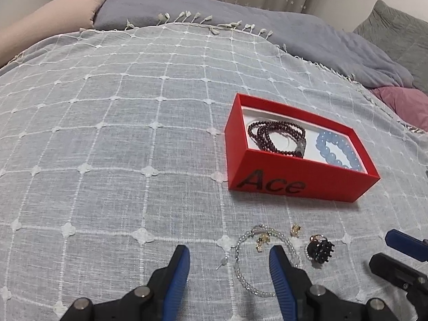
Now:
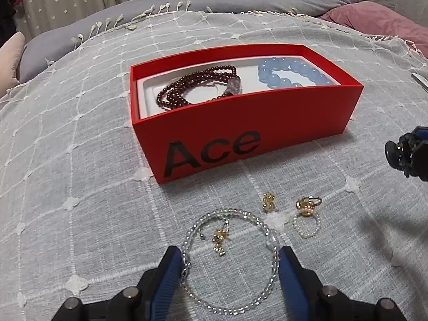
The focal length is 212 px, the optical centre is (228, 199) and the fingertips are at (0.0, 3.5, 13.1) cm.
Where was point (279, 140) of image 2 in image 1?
[313, 193]
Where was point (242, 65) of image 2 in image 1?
[308, 128]
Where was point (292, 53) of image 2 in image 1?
[343, 132]
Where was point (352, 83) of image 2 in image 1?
[373, 174]
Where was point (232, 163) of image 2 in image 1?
[280, 196]
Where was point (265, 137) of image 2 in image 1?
[307, 188]
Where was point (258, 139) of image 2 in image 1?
[303, 188]
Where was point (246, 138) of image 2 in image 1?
[296, 184]
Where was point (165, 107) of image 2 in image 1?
[253, 140]
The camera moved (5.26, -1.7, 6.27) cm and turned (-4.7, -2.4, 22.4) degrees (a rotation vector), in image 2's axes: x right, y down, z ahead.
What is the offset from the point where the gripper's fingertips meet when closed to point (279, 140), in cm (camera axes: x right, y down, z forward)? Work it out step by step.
In image 1: (313, 193)
Lens distortion: too large to triangulate
Depth by eye ≈ 15.7 cm
Right of the camera ≈ 4.0 cm
Down from the camera ≈ -4.5 cm
Offset = (right, down, depth) - fingertips = (4.0, -4.5, 15.7) - (0.0, 3.5, 13.1) = (4.0, -8.0, 2.6) cm
Would the fingertips close on that exact spot? no
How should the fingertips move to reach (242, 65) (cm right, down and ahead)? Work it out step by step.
In image 1: (308, 128)
Lens distortion: too large to triangulate
Depth by eye ≈ 16.3 cm
Right of the camera ≈ 1.3 cm
Down from the camera ≈ -12.0 cm
Offset = (right, down, depth) - fingertips = (1.3, -12.0, 16.3) - (0.0, 3.5, 13.1) = (1.3, -15.5, 3.2) cm
Would the fingertips close on that exact spot? no
